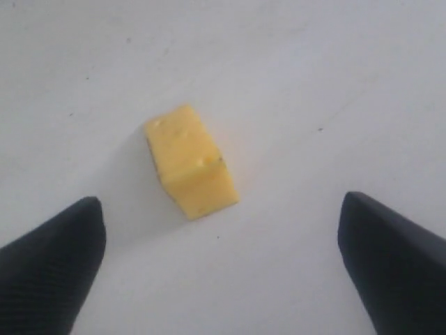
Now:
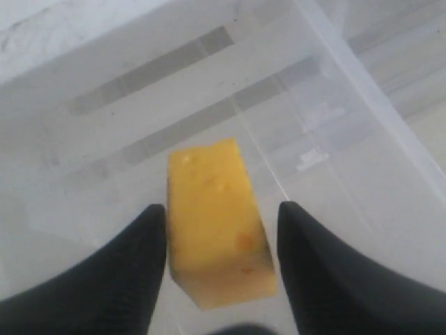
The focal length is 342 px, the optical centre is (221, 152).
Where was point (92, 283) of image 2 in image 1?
on the gripper
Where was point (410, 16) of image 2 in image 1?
out of view
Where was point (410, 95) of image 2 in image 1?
out of view
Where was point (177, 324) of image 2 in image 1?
[33, 78]
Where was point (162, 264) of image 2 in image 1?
on the gripper
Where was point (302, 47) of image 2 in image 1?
out of view
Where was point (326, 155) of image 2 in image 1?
out of view
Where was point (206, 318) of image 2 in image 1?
[66, 66]
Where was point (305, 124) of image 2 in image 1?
out of view
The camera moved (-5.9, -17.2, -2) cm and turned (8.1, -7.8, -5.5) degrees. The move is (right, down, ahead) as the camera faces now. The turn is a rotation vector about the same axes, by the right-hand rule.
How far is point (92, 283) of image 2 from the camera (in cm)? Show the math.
Same point in image 1: it moves with the camera, so can't triangulate
Depth by eye ≈ 6.8 cm
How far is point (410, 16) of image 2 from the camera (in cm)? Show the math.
Same point in image 1: out of view, so can't triangulate
Depth by eye ≈ 19.2 cm
